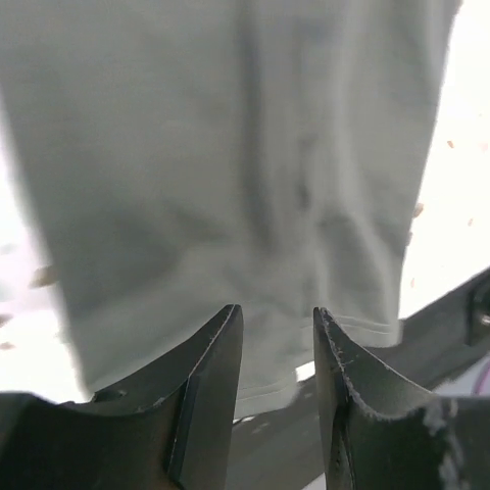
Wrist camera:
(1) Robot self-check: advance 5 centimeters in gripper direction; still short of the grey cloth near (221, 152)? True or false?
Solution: True
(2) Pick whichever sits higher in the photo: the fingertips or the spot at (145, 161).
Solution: The spot at (145, 161) is higher in the photo.
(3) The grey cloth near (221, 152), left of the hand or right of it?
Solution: From what I can see, left.
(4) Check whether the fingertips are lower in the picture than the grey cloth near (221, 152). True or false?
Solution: True.
